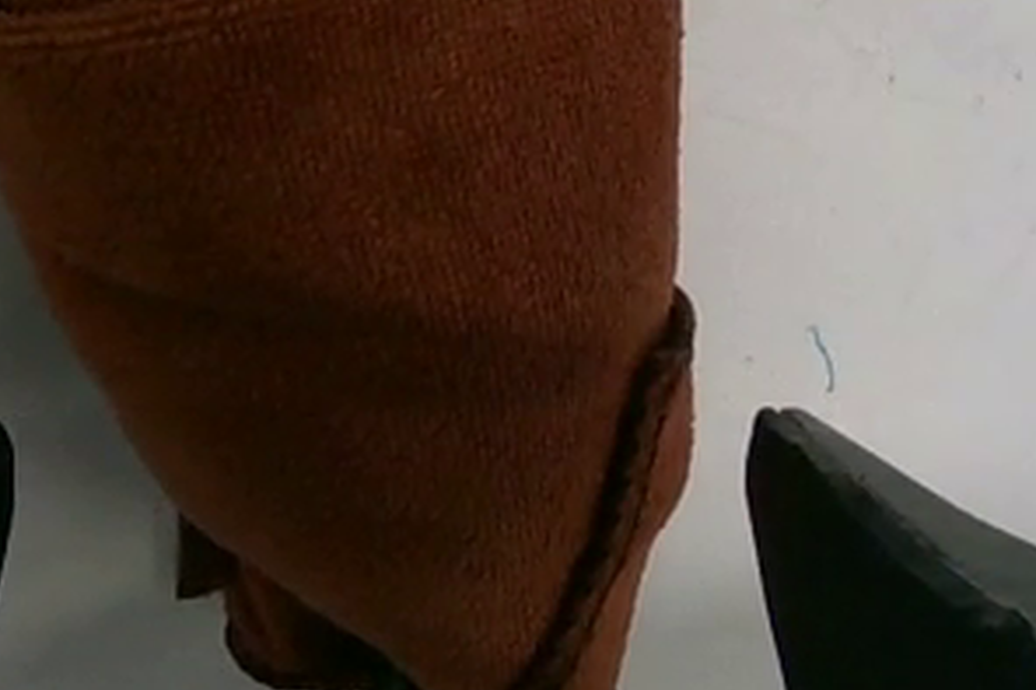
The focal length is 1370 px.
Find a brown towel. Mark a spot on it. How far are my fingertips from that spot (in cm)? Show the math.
Where the fingertips would meet: at (381, 429), depth ≈ 14.8 cm
Brown towel: at (306, 19), depth ≈ 12.6 cm
Ahead = object depth − fingertip depth = 12.6 − 14.8 = -2.2 cm
Right of the fingertips ≈ -0.6 cm
Down from the fingertips ≈ -4.1 cm
Total distance = √(ahead² + right² + down²) = √((-2.2)² + (-0.6)² + (-4.1)²) = 4.7 cm
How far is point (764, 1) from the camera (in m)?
0.254
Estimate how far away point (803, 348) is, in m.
0.304
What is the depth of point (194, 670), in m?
0.240
